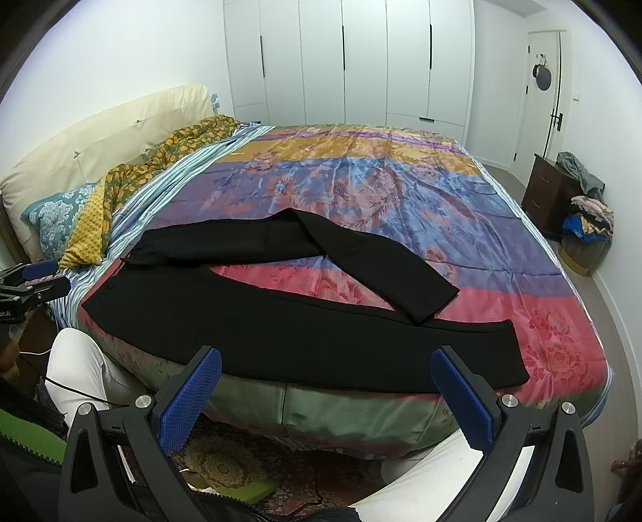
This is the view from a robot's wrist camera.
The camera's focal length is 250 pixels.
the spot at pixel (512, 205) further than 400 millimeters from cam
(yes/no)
yes
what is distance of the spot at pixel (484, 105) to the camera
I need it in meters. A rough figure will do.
1.67 meters
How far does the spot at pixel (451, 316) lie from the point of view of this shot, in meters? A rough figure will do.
0.37 meters
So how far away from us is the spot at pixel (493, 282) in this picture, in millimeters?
416 millimeters
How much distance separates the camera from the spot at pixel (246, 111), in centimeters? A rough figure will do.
201 centimeters
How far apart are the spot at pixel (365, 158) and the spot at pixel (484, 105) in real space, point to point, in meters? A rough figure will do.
2.07 meters
